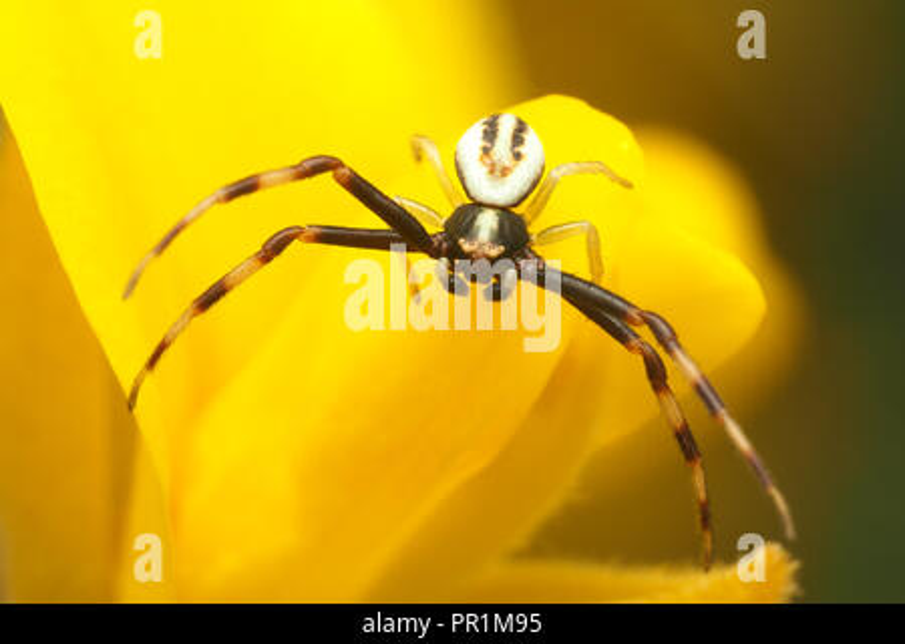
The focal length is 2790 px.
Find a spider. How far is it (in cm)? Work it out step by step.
Position in the image: (491, 240)
Edge pixels: (226, 186), (787, 506)
Apparent span = sqrt((787 - 226)**2 + (506 - 186)**2) = 646 px
Physical span ~ 1.4 cm
Distance from the camera = focal length * physical span / apparent span = 2790 * 1.4 / 646 = 6.0 cm
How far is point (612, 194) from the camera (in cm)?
5.3
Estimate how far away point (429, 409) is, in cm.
5.3
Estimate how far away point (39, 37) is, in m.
0.05
